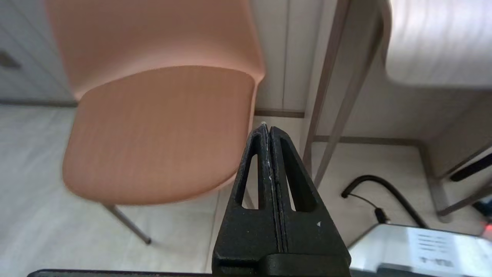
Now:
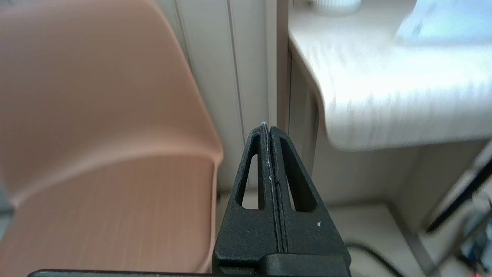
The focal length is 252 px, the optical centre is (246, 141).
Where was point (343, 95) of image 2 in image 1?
[416, 22]
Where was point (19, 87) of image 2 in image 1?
out of view
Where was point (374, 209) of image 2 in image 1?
[404, 150]
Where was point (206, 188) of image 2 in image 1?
[245, 105]
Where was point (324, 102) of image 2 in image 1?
[393, 29]
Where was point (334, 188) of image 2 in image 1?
[369, 124]
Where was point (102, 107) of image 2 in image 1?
[150, 10]
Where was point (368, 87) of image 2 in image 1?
[450, 17]
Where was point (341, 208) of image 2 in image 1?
[370, 144]
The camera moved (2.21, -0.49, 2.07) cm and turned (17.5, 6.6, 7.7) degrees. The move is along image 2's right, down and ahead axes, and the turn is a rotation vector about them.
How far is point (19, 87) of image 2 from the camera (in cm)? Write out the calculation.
Same point in image 1: out of view, so can't triangulate
Estimated depth ~ 53.8 cm
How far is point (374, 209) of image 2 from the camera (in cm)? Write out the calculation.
Same point in image 1: (404, 150)
Lens distortion: small
Without the rotation = (404, 150) rotated by (-17.5, -6.6, -7.7) degrees = (377, 207)
Shift in x = 377 - 374 = 3 px, too small to triangulate
Estimated depth ~ 103.6 cm
